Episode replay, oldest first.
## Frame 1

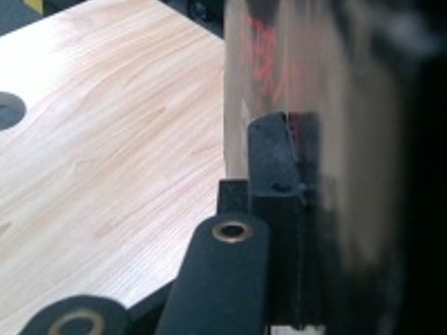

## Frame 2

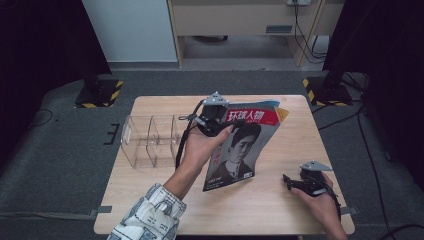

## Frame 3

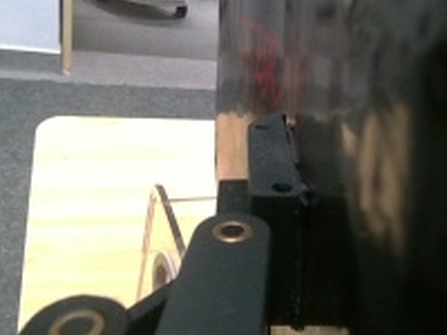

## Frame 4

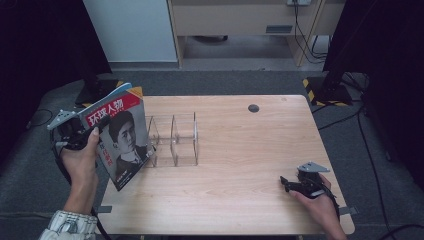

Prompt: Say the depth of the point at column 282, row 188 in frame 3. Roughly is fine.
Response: 0.09 meters.

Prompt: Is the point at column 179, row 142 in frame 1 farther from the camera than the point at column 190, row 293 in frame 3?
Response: Yes.

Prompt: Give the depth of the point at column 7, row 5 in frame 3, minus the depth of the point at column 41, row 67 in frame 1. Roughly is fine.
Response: 0.96 meters.

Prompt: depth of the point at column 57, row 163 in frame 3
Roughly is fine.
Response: 0.44 meters.

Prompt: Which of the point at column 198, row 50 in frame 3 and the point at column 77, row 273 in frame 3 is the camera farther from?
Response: The point at column 198, row 50 in frame 3.

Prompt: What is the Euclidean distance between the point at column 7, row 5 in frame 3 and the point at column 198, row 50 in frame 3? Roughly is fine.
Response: 0.71 meters.

